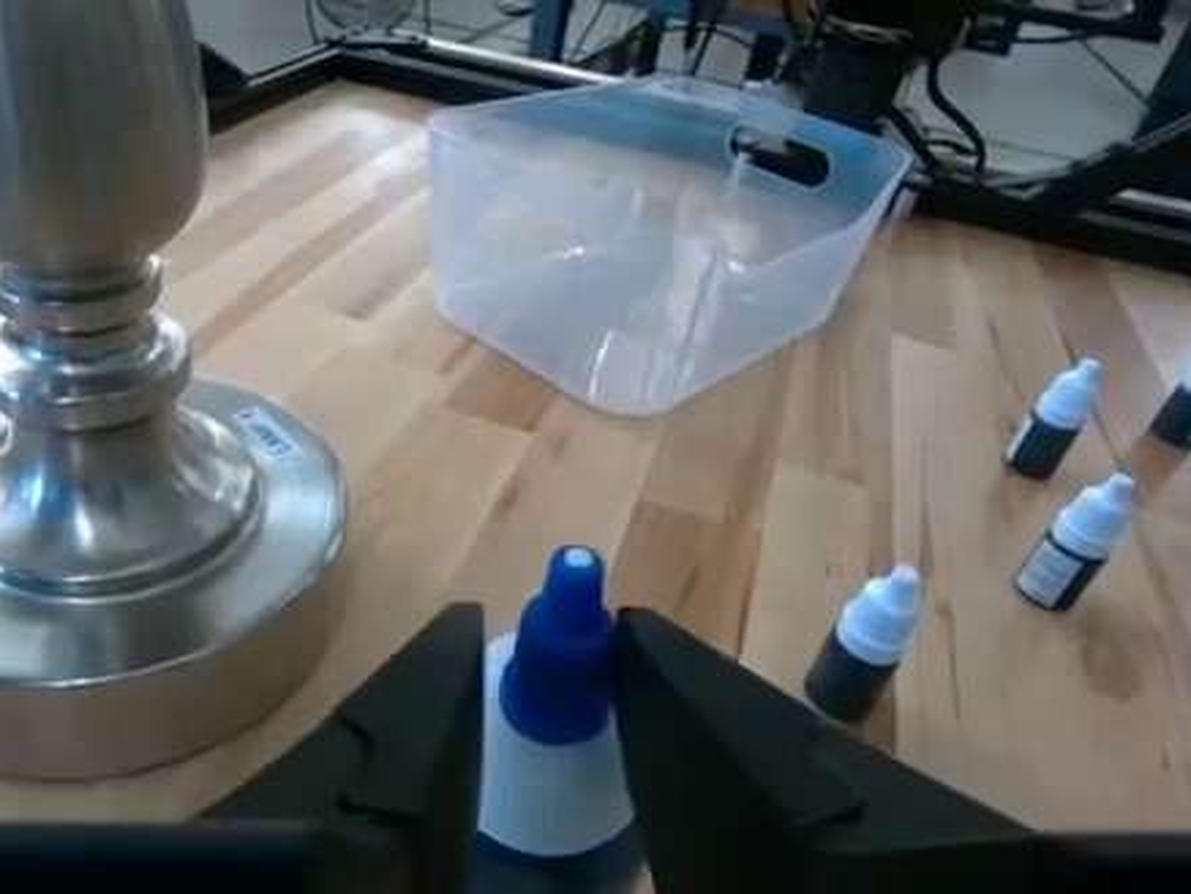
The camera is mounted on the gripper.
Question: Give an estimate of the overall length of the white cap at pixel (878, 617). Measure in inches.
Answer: Approximately 1.1 inches.

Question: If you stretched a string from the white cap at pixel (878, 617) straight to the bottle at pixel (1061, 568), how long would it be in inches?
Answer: Approximately 4.1 inches.

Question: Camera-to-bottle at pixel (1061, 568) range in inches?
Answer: Approximately 11.2 inches.

